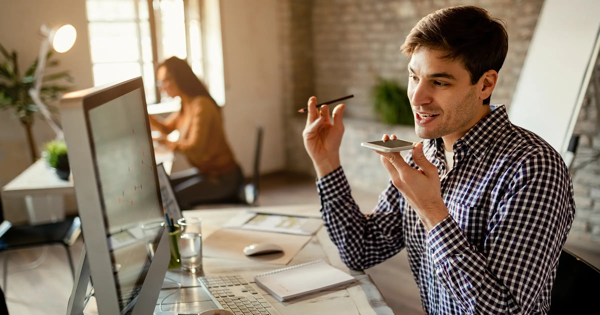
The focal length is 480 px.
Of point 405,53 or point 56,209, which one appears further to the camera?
point 56,209

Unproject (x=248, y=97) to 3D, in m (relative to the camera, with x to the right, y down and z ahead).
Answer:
(-0.55, -0.64, 5.17)

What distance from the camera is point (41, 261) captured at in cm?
317

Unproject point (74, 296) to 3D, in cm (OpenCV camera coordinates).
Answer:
(-45, 28, 98)

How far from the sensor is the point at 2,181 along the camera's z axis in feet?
12.5

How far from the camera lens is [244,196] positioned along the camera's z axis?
3271mm

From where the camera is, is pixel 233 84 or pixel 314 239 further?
pixel 233 84

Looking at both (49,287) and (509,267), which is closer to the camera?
(509,267)

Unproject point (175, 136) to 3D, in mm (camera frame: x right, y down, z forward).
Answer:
(-892, -149, 3465)

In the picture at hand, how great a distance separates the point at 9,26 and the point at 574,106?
3880mm

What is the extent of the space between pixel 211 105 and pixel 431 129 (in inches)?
91.9

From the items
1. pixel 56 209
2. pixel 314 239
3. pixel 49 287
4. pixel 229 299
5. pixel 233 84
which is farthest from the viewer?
pixel 233 84

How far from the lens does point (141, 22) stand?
4.45 metres

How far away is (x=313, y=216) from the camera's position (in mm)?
1867

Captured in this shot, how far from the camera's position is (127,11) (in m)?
4.35

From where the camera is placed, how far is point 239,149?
5.18 m

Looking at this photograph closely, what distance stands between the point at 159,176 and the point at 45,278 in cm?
186

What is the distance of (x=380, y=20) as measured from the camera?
15.7 feet

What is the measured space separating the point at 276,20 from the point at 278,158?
1.51m

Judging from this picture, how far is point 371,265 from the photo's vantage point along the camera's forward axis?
1.47 meters

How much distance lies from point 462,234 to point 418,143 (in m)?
0.21

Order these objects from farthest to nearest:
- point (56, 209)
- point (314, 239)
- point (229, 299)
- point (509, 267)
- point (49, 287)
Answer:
point (56, 209) > point (49, 287) > point (314, 239) > point (229, 299) > point (509, 267)

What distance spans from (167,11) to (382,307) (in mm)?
4131
